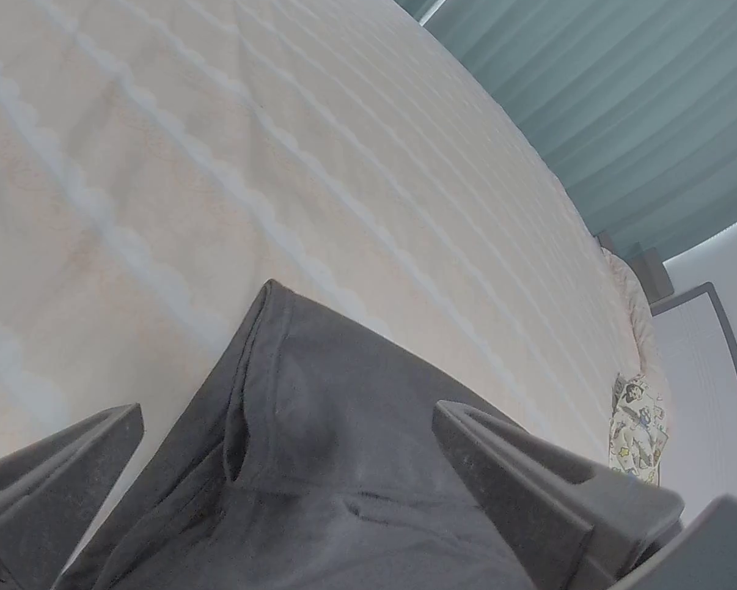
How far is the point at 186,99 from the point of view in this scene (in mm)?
174

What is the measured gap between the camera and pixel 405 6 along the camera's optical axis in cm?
109.5

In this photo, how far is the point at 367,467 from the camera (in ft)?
0.554

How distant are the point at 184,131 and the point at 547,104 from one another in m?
1.617

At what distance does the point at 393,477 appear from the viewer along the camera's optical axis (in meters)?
0.179

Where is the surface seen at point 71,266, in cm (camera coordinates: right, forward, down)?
(-13.2, 10.3, -1.0)

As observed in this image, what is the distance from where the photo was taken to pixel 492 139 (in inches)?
27.27

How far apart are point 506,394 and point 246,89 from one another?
14.82 inches

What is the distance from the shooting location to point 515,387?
33.7cm

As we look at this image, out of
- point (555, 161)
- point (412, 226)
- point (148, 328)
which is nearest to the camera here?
point (148, 328)

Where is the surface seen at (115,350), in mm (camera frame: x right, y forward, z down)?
(-107, 110, 28)

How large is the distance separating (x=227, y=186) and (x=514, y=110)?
1.580 m

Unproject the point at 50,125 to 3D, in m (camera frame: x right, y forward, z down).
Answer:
(-0.173, 0.103, -0.093)

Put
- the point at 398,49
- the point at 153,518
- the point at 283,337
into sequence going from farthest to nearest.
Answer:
the point at 398,49
the point at 283,337
the point at 153,518

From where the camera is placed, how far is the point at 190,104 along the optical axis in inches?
6.94

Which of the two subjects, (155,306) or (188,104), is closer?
(155,306)

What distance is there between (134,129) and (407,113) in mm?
372

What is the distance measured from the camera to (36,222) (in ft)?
0.305

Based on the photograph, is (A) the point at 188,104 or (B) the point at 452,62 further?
(B) the point at 452,62

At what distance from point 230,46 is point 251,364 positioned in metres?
0.290

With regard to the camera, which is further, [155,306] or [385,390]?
[385,390]

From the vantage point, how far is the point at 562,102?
3.991 ft

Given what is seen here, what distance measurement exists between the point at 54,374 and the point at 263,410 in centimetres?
9.4
